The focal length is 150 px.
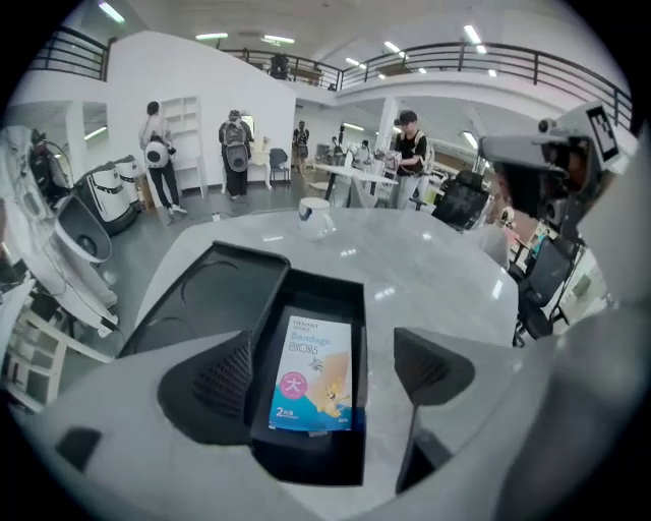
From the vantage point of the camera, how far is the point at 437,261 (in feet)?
1.396

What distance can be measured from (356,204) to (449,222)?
3.965 feet

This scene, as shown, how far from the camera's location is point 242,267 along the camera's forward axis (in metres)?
0.207

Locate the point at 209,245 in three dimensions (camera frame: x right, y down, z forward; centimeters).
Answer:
(-29.8, -2.6, 33.3)

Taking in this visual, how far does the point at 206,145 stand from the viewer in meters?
2.118

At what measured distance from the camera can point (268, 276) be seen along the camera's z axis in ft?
0.658

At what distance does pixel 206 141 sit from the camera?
208.0 centimetres

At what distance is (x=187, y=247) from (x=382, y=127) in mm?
4114

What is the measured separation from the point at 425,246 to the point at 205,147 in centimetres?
377.3

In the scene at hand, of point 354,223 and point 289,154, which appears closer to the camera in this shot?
point 354,223

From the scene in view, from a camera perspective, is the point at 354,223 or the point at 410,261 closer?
the point at 410,261

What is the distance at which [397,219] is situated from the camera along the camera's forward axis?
0.642 meters

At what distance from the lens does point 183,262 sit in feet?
0.907

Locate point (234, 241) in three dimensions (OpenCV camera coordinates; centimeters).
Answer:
(-23.6, -3.6, 35.7)

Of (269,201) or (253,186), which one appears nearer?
(269,201)

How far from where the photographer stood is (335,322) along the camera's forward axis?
0.233 metres

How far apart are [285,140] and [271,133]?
35.6cm
